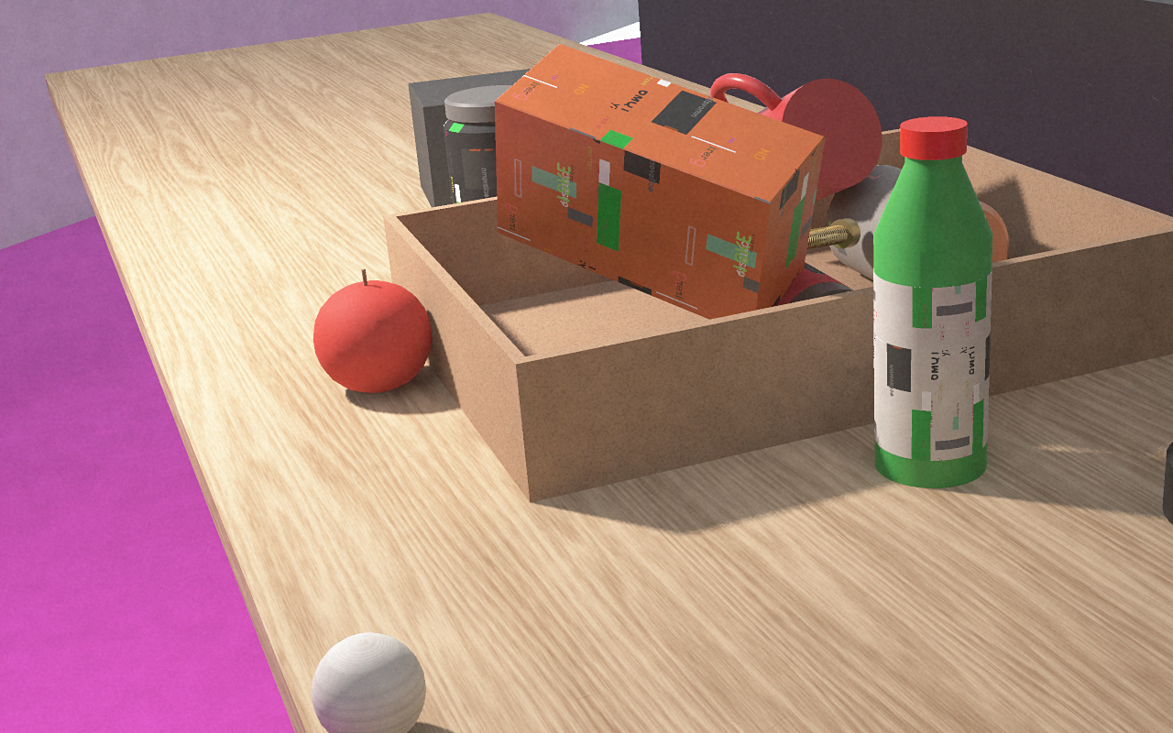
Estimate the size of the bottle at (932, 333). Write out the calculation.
True span: about 17.8 cm
Endpoints: (932, 116), (932, 487)
Apparent span = 487 - 116 = 371 px
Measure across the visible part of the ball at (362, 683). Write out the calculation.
True span: about 4.1 cm
Endpoints: (312, 683), (424, 683)
Apparent span = 424 - 312 = 112 px
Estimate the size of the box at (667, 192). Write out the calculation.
True span: about 18.4 cm
Endpoints: (495, 132), (807, 242)
Apparent span = sqrt((807 - 495)^2 + (242 - 132)^2) = 331 px
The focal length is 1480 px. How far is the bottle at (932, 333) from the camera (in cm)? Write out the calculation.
Depth = focal length * true span / apparent span = 1480 * 17.8 / 371 = 71.0 cm
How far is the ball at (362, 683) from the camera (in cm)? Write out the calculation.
Depth = focal length * true span / apparent span = 1480 * 4.1 / 112 = 54.2 cm
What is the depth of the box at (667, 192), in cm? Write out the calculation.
Depth = focal length * true span / apparent span = 1480 * 18.4 / 331 = 82.3 cm
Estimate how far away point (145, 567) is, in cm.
201.4
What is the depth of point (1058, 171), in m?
1.513
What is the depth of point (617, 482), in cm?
75.2
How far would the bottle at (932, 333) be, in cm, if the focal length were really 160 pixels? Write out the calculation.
Depth = focal length * true span / apparent span = 160 * 17.8 / 371 = 7.7 cm
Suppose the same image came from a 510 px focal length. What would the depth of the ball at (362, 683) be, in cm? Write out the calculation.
Depth = focal length * true span / apparent span = 510 * 4.1 / 112 = 18.7 cm
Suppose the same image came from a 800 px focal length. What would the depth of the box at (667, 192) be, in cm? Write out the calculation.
Depth = focal length * true span / apparent span = 800 * 18.4 / 331 = 44.5 cm
